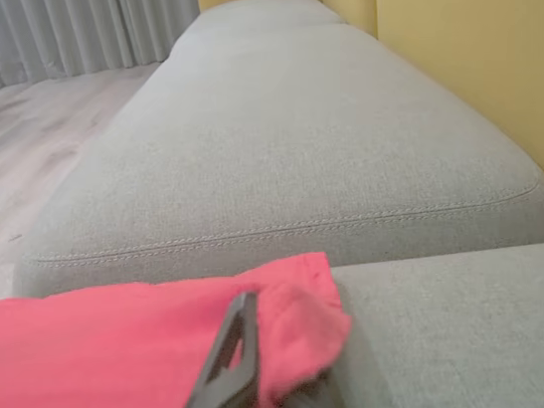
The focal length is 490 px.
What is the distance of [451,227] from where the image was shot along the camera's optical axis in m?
0.433

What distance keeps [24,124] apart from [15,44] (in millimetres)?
1368

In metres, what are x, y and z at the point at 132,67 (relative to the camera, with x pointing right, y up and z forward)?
(-0.970, 0.942, 3.525)

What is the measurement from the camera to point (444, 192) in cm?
44.7

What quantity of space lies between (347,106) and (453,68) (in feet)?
0.871

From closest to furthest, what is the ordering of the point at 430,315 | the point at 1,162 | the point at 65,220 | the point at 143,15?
the point at 430,315 → the point at 65,220 → the point at 1,162 → the point at 143,15

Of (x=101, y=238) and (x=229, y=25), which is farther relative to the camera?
(x=229, y=25)

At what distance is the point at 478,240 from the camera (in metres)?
0.435

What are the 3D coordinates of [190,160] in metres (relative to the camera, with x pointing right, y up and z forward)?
(-0.089, 0.046, 0.539)

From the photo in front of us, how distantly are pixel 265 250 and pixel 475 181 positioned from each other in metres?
0.203

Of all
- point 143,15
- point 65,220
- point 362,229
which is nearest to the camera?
point 362,229

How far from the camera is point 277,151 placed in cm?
52.6

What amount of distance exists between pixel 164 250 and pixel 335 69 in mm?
492

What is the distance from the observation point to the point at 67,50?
3.505 meters

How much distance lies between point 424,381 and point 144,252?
0.304 metres

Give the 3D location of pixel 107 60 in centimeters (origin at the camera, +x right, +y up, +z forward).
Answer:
(-114.9, 99.5, 354.1)

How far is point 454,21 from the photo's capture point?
0.779m

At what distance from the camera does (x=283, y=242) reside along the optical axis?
0.438 meters

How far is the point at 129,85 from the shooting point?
296.7 cm

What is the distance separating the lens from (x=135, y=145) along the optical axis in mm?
618

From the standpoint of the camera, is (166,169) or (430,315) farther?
(166,169)

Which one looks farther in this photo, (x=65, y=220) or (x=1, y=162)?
(x=1, y=162)

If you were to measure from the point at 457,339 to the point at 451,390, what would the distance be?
0.119ft
